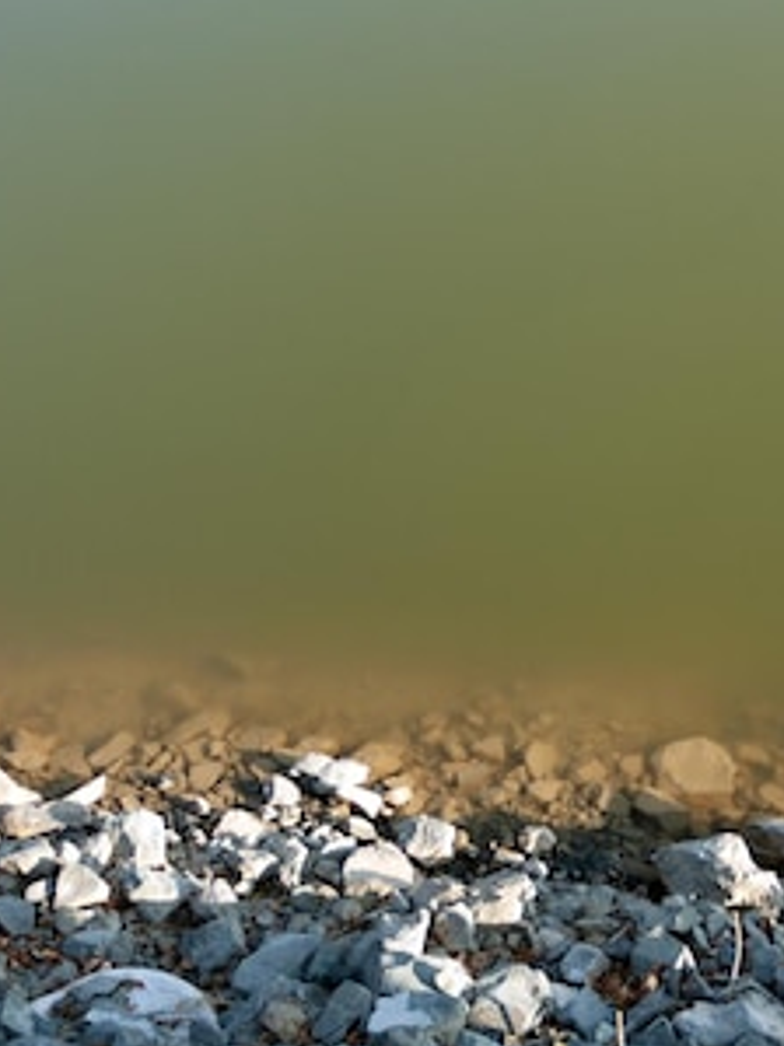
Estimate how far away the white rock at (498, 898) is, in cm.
351.4
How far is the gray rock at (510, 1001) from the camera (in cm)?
308.8
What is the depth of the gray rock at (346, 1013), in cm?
306.2
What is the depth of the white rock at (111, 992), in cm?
315.8
